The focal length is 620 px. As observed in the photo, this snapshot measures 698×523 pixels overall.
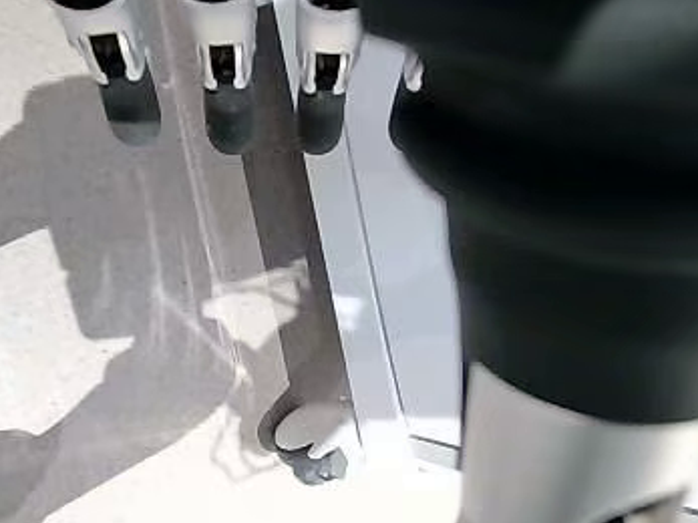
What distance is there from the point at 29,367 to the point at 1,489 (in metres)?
0.125

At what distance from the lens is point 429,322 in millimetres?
590

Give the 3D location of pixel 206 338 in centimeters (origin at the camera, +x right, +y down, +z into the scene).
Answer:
(-17.3, 9.3, 71.8)

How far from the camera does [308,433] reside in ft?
2.402

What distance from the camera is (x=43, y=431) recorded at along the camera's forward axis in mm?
588

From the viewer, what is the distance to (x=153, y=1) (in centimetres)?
70.4

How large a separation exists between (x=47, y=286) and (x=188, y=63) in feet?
1.023

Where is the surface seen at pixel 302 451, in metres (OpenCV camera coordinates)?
(-0.056, 0.228, 0.716)

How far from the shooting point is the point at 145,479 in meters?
0.656

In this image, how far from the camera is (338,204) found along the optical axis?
65.4cm

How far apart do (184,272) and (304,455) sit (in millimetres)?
262

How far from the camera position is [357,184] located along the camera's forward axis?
2.058ft

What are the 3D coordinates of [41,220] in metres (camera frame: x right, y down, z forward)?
(-0.319, -0.044, 0.605)

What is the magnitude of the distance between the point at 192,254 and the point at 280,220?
13.7 cm

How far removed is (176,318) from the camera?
0.695m

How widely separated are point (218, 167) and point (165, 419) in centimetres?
30.9

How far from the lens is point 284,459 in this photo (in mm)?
735

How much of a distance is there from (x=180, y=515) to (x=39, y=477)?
0.174 m
